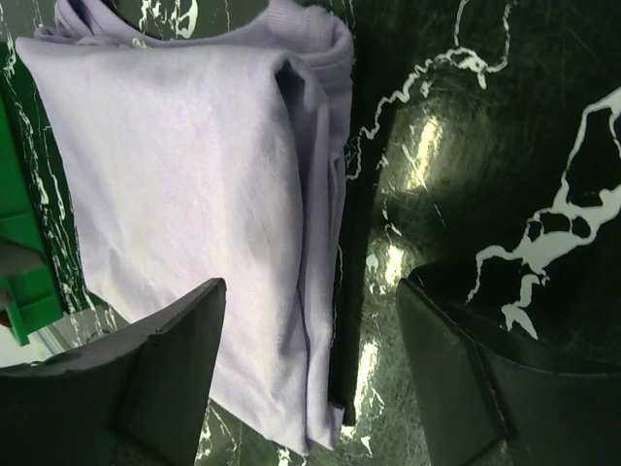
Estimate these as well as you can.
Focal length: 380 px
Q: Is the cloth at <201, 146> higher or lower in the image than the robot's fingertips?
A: higher
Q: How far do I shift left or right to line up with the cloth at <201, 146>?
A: 4.5 cm left
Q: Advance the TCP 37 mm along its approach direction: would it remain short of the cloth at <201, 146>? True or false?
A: true
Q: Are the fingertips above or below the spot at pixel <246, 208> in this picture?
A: below
